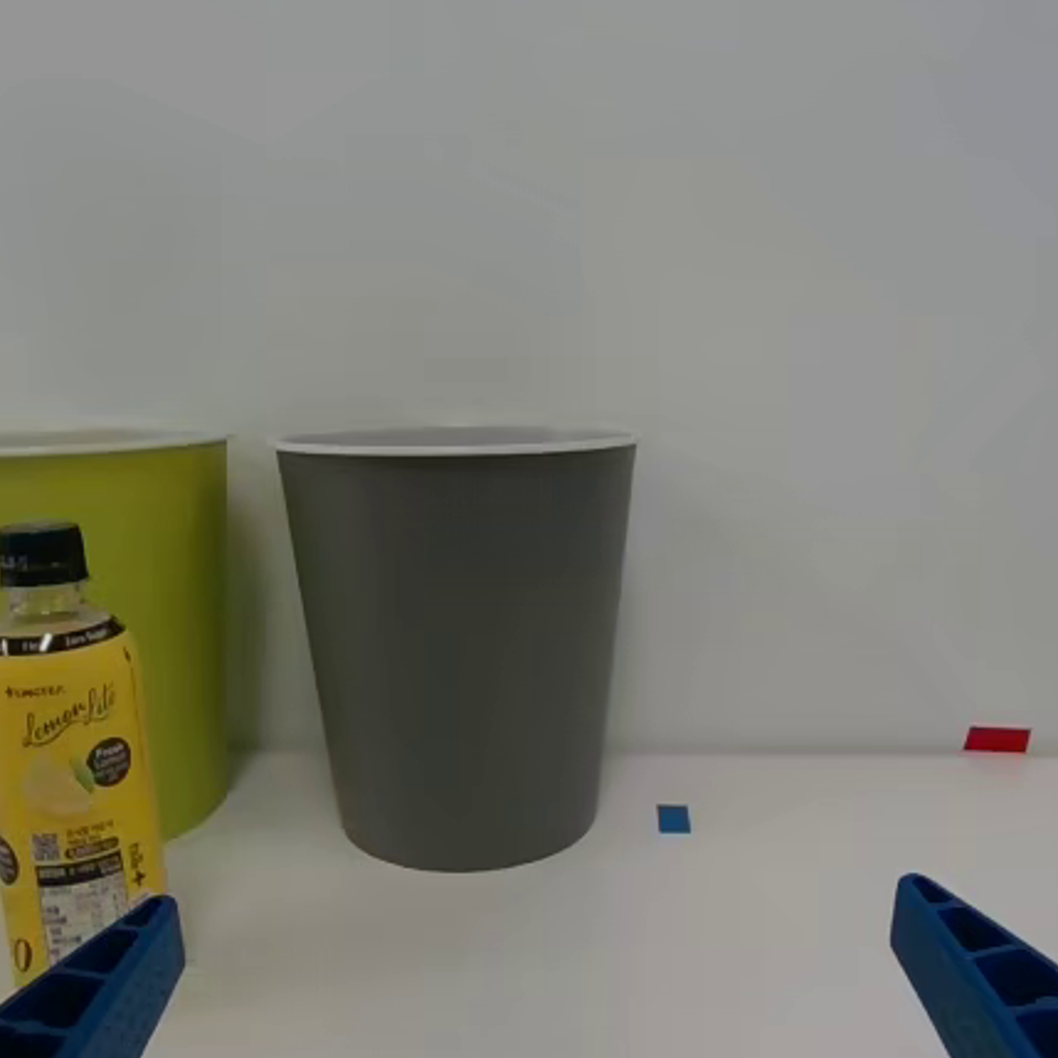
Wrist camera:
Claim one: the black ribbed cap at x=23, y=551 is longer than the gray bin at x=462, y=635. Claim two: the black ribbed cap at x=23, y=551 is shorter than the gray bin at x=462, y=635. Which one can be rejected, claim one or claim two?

Claim one.

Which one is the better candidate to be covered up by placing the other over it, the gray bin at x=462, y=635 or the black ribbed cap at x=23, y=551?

The black ribbed cap.

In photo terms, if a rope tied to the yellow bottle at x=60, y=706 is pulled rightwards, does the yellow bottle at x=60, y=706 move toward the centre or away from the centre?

Toward the centre.

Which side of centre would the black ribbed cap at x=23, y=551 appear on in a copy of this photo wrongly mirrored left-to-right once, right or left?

Right.

